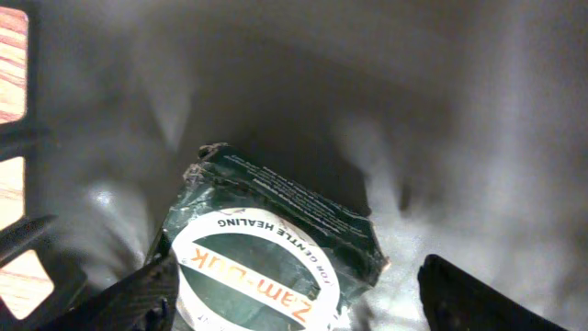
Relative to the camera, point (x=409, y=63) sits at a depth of 10.3cm.
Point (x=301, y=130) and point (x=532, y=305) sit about 13.4cm from each other.
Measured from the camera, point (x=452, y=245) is 12.5cm away.
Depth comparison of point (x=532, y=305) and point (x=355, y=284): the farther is point (x=532, y=305).
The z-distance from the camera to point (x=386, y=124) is 10.9cm.
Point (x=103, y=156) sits 11.5cm from the camera.
